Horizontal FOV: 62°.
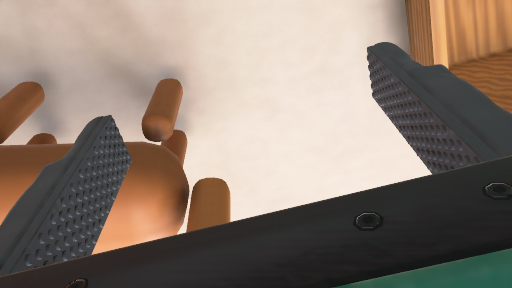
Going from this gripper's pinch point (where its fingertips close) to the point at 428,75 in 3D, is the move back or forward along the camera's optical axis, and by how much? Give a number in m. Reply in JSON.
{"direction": "back", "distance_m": 0.051}

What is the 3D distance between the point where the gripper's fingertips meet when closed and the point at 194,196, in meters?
0.353

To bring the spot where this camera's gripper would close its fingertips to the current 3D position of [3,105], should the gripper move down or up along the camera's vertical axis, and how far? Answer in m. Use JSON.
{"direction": "up", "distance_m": 0.041}

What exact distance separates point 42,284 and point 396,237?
61 millimetres

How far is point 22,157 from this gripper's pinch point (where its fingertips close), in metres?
0.432

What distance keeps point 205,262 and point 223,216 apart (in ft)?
1.384

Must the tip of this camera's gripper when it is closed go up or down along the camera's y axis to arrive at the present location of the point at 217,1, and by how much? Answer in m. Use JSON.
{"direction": "up", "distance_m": 0.230}

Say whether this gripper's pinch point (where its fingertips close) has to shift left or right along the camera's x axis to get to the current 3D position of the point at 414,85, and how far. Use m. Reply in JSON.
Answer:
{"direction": "right", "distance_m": 0.055}

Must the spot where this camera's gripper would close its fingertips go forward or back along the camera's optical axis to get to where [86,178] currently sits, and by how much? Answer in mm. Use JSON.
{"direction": "back", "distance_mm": 36}

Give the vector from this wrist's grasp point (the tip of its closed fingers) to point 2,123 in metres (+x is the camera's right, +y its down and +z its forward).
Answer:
(-0.357, -0.013, 0.426)

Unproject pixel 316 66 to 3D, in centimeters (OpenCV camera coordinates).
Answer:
(11.4, -14.6, 80.2)

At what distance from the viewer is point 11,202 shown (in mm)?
476

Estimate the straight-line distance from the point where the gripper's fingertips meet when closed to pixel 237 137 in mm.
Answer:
680

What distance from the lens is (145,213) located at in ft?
1.602

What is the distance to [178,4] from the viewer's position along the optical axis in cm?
73.7

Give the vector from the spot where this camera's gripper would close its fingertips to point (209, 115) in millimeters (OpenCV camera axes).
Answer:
(-86, -40, 653)

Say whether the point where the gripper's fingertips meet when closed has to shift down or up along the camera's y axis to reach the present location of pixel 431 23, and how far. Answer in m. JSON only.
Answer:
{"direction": "up", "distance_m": 0.140}

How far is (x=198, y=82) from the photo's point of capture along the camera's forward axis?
0.805 m

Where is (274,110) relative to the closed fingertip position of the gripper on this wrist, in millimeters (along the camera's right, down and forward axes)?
(42, -50, 656)

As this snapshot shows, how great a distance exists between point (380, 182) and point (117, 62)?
0.596 m
